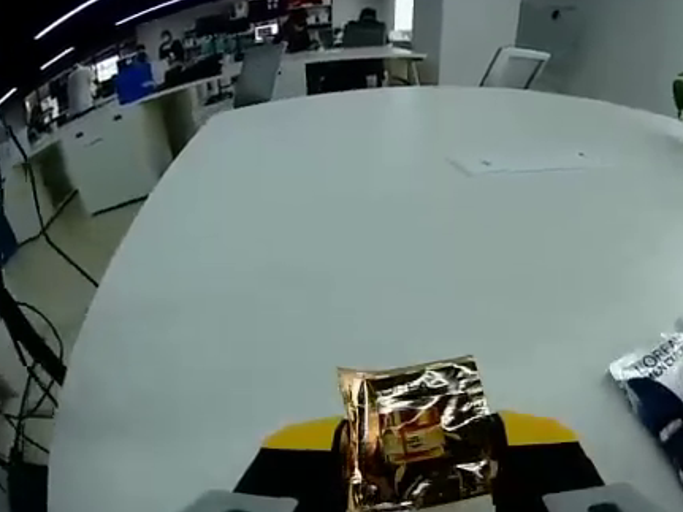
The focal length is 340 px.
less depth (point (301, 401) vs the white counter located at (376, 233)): Point (301, 401).
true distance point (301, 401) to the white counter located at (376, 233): 0.172m.
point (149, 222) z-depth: 0.389m.
